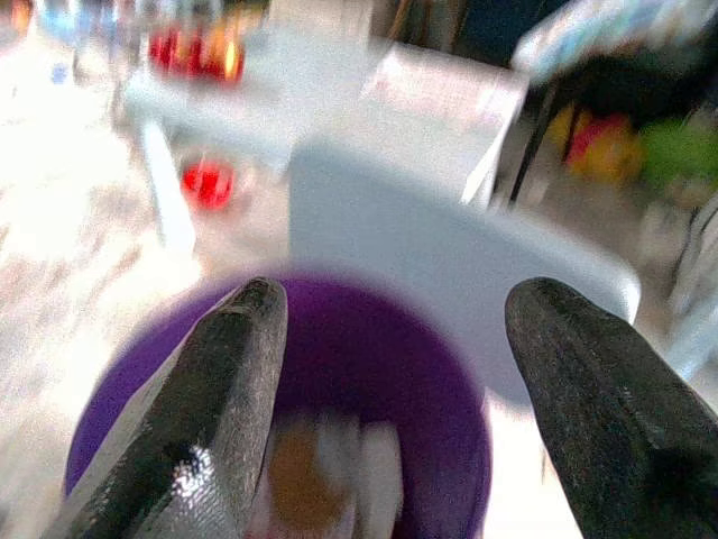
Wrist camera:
**Question:** how far is it the point at <160, 243> to the point at <300, 508>
A. 4057 mm
B. 990 mm
C. 489 mm
D. 2004 mm
**Answer:** B.

**Question:** Which is more close to camera, the point at <39, 345> or the point at <300, 508>?
A. the point at <39, 345>
B. the point at <300, 508>
**Answer:** B.

**Question:** For the point at <376, 436> and the point at <141, 346>, whose distance to the camera is larger?
A. the point at <141, 346>
B. the point at <376, 436>
**Answer:** B.

**Question:** Please estimate how far the point at <376, 436> lies from the point at <601, 430>.
A. 472 mm
B. 705 mm
C. 316 mm
D. 1053 mm
**Answer:** A.

**Question:** Estimate how far from the lens the point at <601, 430> is.
A. 65 mm
B. 43 mm
**Answer:** A.

**Question:** How far off is the point at <527, 328> from whoever took this picture?
A. 92 mm
B. 54 mm
**Answer:** A.

**Question:** From this vantage point, how far off is the point at <160, 243>?
A. 613 mm
B. 885 mm
C. 1276 mm
**Answer:** C.

